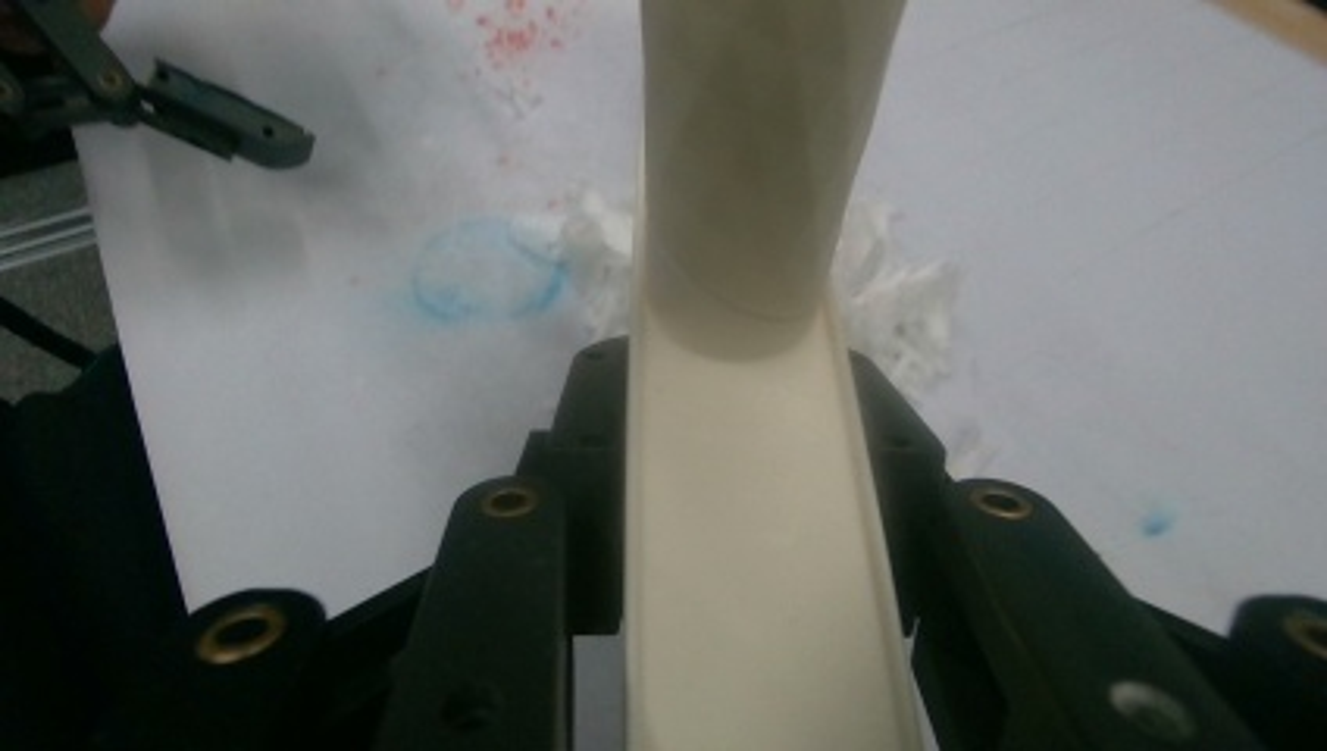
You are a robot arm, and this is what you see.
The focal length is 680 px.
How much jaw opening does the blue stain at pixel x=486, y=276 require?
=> 49 millimetres
